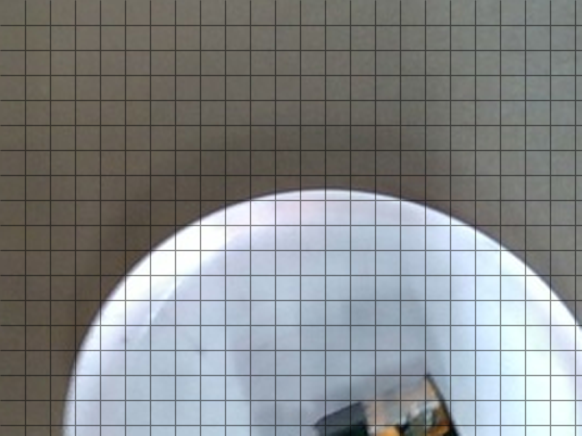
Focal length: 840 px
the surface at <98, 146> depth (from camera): 11.7 inches
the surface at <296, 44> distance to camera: 11.1 inches
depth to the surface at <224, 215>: 10.8 inches
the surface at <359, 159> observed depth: 11.2 inches
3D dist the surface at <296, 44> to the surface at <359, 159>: 1.7 inches
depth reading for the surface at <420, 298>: 11.1 inches
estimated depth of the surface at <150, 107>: 11.6 inches
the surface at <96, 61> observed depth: 11.6 inches
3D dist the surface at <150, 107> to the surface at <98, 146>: 0.9 inches
